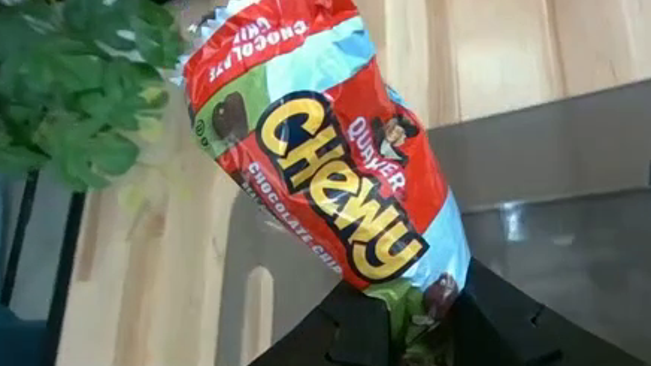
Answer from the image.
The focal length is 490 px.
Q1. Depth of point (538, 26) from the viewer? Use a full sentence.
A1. Seen from the camera, point (538, 26) lies at a depth of 25.0 centimeters.

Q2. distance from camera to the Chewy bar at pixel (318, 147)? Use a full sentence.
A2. By my estimate, the Chewy bar at pixel (318, 147) is 7.6 centimeters from the camera.

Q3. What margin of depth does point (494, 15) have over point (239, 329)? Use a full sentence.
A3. Relative to the camera, point (494, 15) is deeper than point (239, 329) by 5.8 centimeters.

